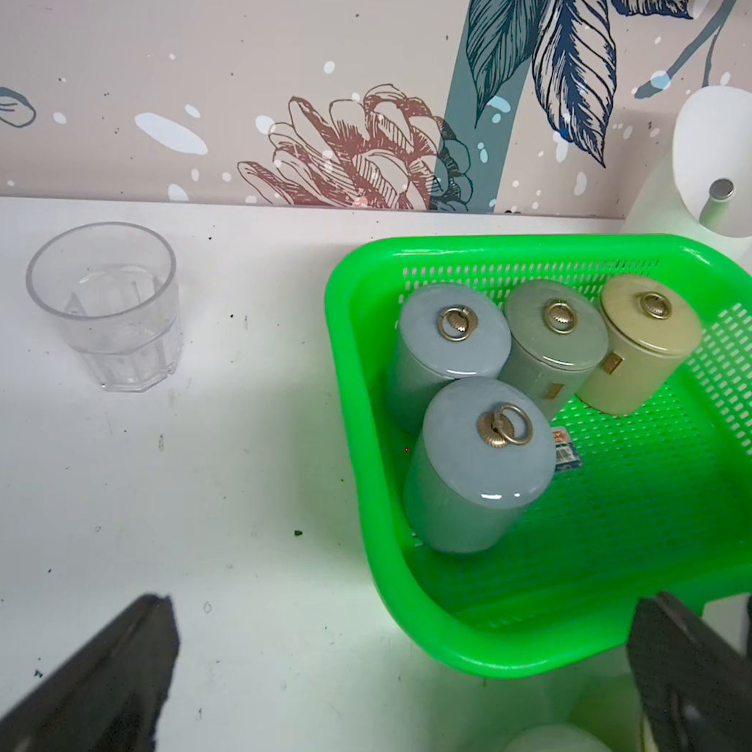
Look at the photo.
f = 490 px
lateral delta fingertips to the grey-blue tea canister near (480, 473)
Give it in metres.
It's 0.038 m to the right.
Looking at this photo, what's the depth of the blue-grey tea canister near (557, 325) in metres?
It's about 0.345 m away.
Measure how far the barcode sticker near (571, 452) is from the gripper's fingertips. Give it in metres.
Estimated at 0.330 m.
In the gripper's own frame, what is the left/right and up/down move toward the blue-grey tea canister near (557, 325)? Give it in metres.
In the tool frame, pointing the fingers straight at the blue-grey tea canister near (557, 325) calls for a shift of 0.107 m to the right and 0.061 m down.
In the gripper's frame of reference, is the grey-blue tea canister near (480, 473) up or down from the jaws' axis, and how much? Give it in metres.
The up/down move of the end effector in its own frame that lines it up with the grey-blue tea canister near (480, 473) is 0.086 m down.
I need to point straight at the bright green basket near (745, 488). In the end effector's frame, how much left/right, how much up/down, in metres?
Aligning the claw with the bright green basket near (745, 488) in gripper coordinates takes 0.278 m to the right and 0.196 m down.
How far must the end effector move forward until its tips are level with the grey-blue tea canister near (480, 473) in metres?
That'd be 0.133 m.
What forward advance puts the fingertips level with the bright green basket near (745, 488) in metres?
Around 0.241 m to go.
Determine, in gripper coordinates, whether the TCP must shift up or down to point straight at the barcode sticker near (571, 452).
For pointing at the barcode sticker near (571, 452), the required vertical shift in the tool frame is down.
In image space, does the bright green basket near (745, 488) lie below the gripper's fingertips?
No.
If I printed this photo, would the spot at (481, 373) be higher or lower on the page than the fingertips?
The spot at (481, 373) is higher in the photo.
